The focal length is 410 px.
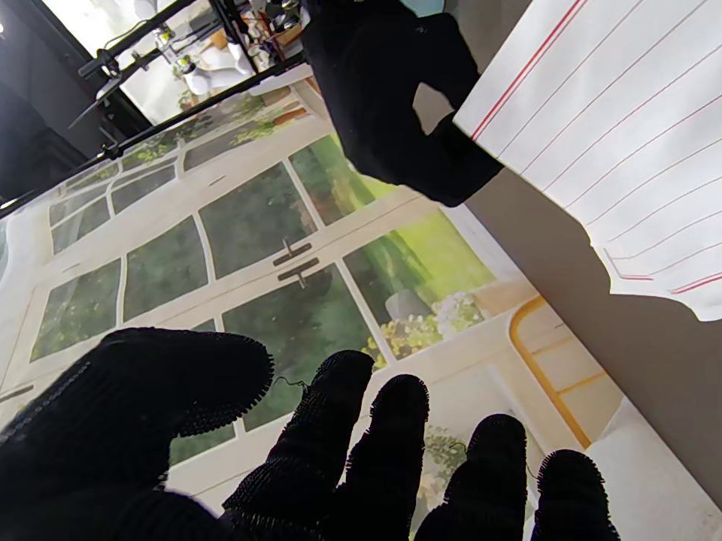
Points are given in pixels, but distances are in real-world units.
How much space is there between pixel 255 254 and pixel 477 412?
434mm

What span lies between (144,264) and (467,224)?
57.9 centimetres

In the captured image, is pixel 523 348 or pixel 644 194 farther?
pixel 523 348

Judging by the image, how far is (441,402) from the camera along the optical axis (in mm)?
484

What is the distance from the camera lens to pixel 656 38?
20.0 cm

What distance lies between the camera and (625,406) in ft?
1.499

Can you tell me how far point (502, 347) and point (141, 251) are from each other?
2.182ft

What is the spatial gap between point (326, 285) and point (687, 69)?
485 millimetres

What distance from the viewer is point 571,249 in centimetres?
40.7

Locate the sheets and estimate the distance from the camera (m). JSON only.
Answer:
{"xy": [688, 150], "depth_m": 0.212}

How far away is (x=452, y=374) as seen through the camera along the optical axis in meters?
0.504

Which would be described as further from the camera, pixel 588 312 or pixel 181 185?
pixel 181 185

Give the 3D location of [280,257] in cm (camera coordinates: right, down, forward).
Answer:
(-13.4, -2.1, 68.4)

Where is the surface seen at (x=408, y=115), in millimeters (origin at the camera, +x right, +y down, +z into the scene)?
(27, -90, 244)

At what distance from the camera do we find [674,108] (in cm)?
20.8

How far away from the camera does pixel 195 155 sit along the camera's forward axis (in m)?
0.941

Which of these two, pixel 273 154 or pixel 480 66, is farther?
pixel 273 154

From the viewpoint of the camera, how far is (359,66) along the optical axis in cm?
23.3
